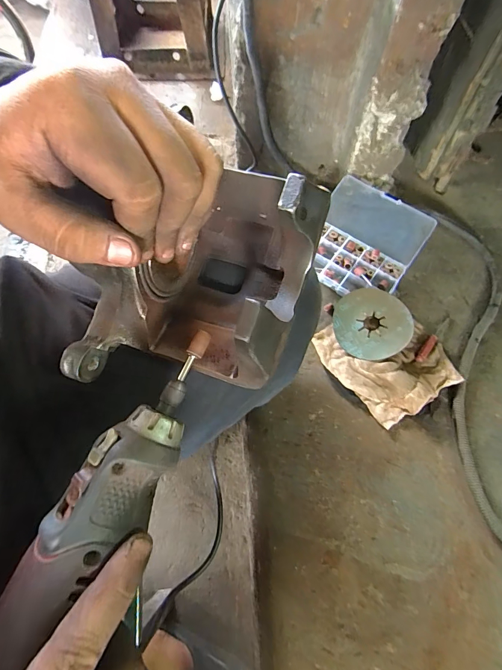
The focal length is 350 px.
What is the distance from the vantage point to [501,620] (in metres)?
0.39

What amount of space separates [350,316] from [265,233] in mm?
333

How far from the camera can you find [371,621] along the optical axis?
0.39m

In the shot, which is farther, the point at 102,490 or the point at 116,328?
the point at 116,328

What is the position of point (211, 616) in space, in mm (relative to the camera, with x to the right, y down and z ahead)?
(-64, 459, 578)

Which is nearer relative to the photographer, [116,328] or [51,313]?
[116,328]

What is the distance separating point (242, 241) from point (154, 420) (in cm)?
12.4

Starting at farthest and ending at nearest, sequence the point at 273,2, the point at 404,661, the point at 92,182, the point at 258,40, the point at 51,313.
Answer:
the point at 258,40, the point at 273,2, the point at 404,661, the point at 51,313, the point at 92,182

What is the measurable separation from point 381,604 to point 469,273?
489mm

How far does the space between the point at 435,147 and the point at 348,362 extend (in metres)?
0.37

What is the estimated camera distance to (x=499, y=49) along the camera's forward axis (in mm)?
424

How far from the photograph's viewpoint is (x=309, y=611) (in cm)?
39.0

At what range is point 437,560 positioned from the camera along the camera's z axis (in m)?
0.41

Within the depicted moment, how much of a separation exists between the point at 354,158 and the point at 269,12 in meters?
0.23

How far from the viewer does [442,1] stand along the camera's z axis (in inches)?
15.82

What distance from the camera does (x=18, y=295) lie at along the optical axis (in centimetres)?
24.9

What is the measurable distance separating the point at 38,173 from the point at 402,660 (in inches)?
20.85

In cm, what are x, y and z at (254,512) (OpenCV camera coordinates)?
(0.4, 22.3, 44.4)

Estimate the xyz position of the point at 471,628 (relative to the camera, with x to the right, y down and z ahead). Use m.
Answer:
(0.240, 0.320, 0.385)

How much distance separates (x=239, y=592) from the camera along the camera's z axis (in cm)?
57.7

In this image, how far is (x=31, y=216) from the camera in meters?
0.13

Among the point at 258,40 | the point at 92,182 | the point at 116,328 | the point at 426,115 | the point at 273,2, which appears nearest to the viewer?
the point at 92,182

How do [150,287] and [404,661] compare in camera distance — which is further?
[404,661]
